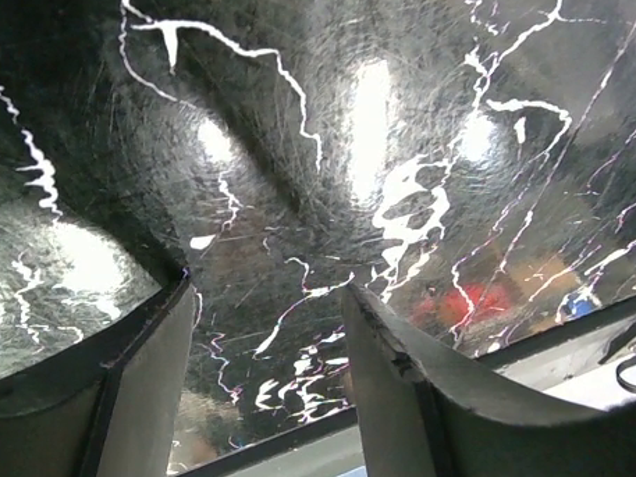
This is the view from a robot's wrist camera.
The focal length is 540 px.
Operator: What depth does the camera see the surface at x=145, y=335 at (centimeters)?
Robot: roughly 9.7 cm
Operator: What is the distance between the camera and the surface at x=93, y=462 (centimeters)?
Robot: roughly 6.9 cm
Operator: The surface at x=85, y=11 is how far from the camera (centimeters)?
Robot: roughly 7.7 cm
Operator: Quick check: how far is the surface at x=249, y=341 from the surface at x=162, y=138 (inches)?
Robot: roughly 4.1 in
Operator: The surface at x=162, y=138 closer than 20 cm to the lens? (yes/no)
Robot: yes
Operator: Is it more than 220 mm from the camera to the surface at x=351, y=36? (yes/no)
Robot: no
